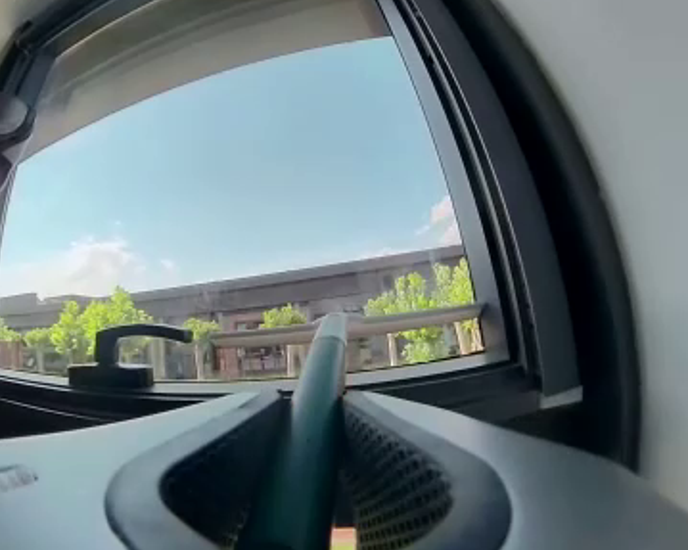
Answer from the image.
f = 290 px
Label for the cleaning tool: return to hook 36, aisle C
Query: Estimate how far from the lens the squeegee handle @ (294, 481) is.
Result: 80 mm
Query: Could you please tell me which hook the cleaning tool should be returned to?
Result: Hook 36
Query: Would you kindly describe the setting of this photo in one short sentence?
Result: It is indoors, right in front of a window, in daylight.
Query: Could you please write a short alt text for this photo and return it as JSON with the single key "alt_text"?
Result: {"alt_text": "A gripper holds a green rod with a pale crossbar up to a dark-framed window, with trees and a long building under a blue sky outside."}
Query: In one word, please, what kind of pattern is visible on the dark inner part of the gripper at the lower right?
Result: Mesh
